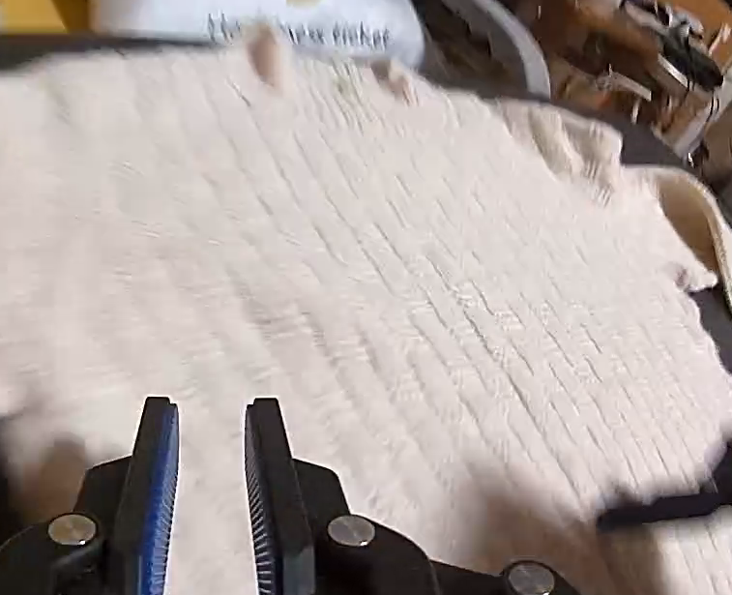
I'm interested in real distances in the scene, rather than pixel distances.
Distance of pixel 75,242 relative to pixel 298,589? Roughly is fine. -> approximately 16 cm
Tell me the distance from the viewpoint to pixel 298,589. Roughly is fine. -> approximately 7 cm
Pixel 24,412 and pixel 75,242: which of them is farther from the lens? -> pixel 75,242
